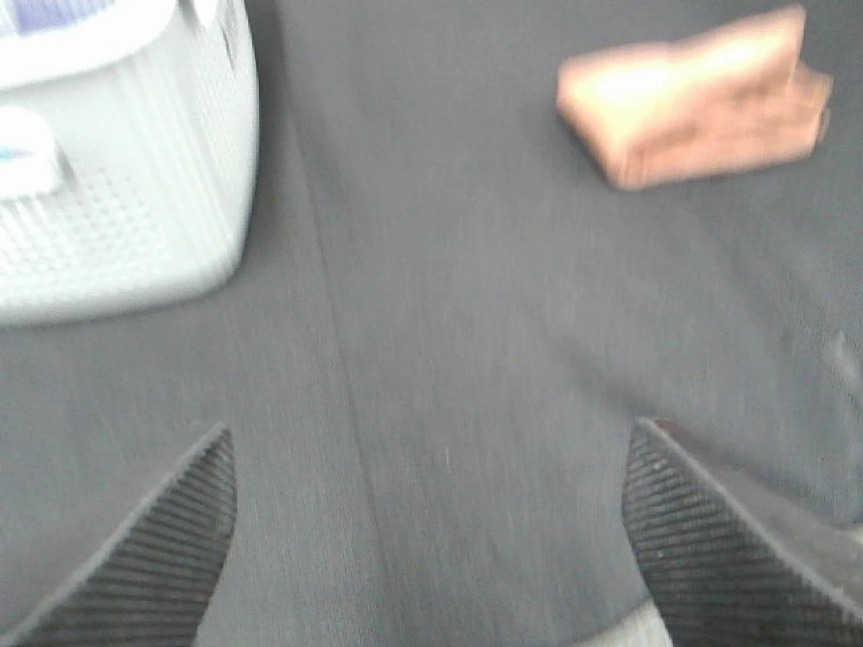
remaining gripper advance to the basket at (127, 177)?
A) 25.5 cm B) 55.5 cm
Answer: A
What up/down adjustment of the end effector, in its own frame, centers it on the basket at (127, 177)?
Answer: 0.4 cm up
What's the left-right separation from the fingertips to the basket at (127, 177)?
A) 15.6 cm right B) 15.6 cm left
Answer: B
